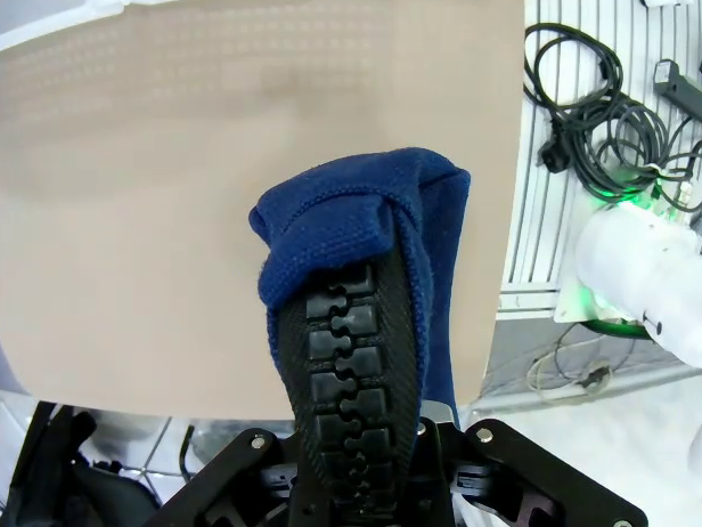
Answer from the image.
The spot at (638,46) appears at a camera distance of 0.407 meters.
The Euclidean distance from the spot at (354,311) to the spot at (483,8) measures 0.325 meters.
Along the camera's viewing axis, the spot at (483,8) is 0.283 meters out.
